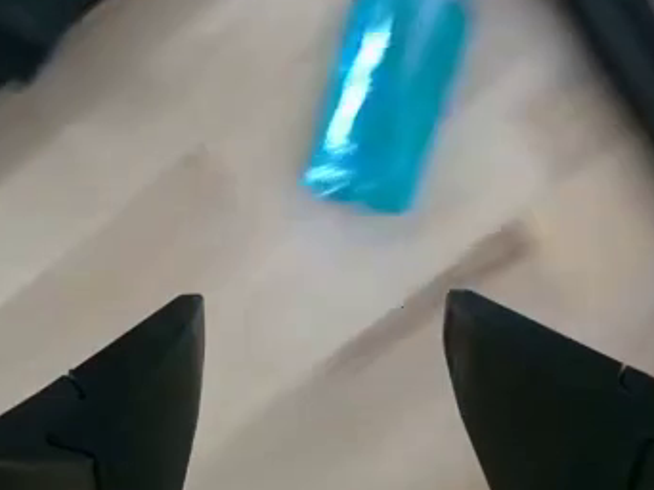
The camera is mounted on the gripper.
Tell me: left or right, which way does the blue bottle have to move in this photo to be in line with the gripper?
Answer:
left
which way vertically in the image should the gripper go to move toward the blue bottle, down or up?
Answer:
up
